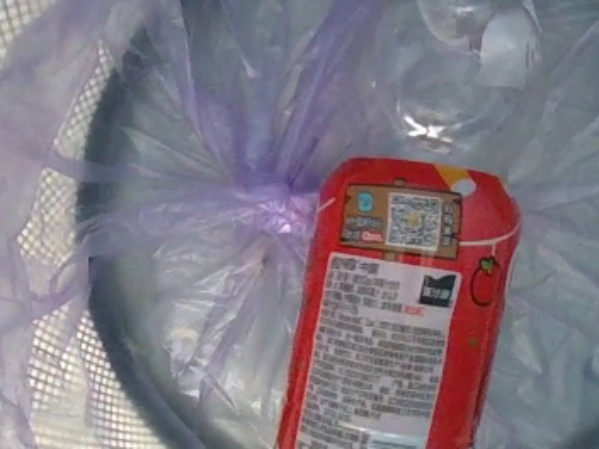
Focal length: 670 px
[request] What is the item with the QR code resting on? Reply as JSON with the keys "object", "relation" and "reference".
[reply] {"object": "red-labelled item", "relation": "on", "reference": "crinkled pale-purple plastic bag"}
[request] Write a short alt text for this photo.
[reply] A red-labelled item with a QR code lies on a crinkled, see-through purple plastic bag.
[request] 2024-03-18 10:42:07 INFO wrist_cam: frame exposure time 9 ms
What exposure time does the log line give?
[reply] 9 ms
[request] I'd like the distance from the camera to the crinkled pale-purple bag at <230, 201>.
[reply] Around 240 mm
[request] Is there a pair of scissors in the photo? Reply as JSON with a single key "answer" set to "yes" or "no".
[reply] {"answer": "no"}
